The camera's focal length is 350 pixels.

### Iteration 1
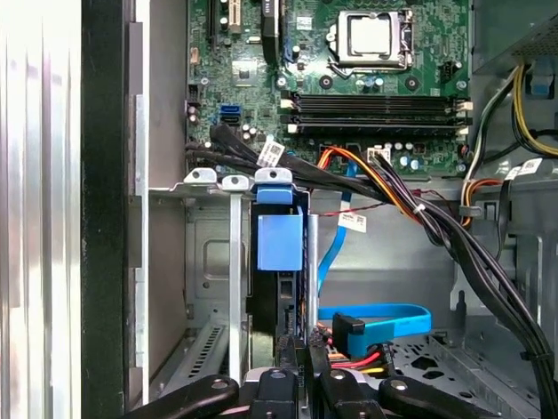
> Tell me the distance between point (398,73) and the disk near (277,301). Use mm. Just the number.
235
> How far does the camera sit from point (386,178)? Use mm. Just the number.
260
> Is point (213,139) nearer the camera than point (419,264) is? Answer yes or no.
yes
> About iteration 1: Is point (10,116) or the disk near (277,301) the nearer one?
disk near (277,301)

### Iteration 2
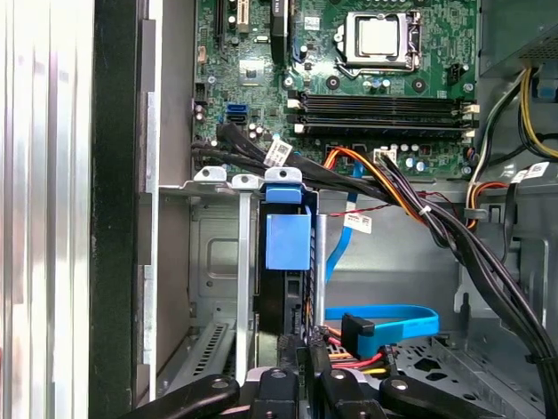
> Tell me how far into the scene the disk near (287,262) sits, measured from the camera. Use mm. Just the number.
165

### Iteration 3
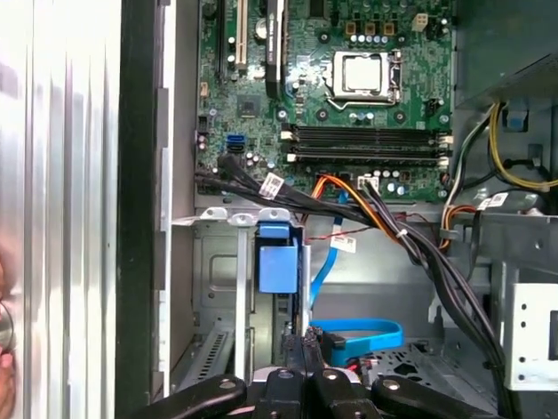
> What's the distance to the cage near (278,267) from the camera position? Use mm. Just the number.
199
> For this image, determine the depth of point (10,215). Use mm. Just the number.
357
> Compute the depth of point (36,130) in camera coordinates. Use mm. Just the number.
357
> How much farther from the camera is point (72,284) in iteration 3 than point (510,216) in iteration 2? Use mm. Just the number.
119

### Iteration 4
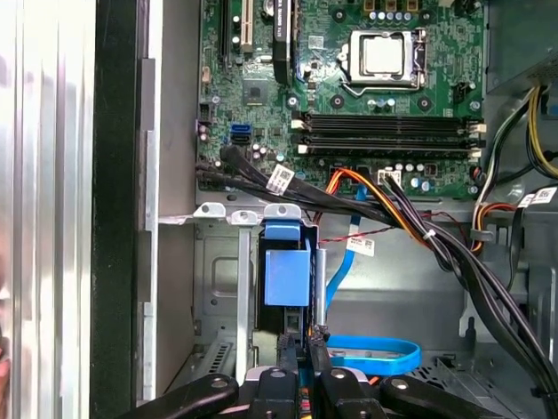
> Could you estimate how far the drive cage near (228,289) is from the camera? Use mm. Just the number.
320
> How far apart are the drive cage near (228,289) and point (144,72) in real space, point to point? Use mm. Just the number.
214
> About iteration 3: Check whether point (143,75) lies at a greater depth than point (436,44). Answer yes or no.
no
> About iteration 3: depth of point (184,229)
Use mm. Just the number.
318
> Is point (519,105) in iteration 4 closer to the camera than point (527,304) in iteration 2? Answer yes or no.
no
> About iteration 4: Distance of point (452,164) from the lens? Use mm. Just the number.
302
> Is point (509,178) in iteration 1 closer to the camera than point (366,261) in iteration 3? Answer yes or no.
yes
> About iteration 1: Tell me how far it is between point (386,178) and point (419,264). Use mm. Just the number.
109
